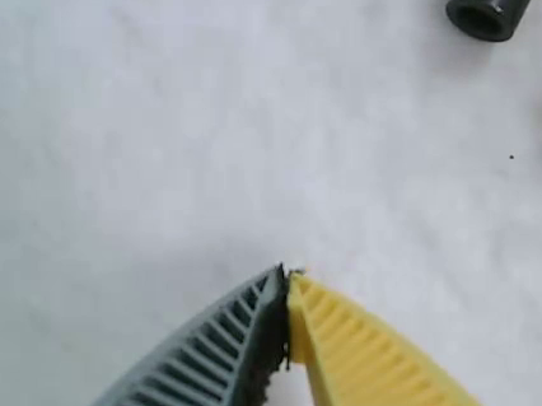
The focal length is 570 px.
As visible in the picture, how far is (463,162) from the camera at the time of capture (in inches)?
5.61

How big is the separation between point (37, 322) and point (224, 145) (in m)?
0.066

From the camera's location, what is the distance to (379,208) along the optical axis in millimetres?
145

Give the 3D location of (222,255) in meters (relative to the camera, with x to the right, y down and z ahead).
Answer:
(-0.013, 0.013, 0.150)

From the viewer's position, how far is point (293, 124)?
0.497 ft

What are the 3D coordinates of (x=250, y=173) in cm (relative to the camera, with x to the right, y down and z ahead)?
(-0.5, -0.8, 15.2)

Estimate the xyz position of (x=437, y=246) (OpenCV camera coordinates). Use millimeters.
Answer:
(42, 11, 141)

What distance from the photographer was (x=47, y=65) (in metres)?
0.166

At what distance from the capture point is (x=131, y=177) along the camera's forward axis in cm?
15.8

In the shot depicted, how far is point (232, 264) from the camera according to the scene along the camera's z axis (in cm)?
14.9

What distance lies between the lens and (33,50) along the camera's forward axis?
16.8 centimetres

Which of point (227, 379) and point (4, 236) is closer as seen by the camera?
point (227, 379)

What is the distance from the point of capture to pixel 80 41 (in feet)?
0.543

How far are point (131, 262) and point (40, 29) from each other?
0.235 ft

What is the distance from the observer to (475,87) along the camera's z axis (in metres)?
0.144

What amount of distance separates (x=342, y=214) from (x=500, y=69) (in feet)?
0.183

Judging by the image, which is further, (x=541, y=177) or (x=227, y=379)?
(x=541, y=177)

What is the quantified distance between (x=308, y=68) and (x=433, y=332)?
7.6 centimetres

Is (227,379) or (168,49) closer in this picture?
(227,379)

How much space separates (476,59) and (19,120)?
0.125 metres

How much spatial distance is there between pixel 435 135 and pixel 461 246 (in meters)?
0.029
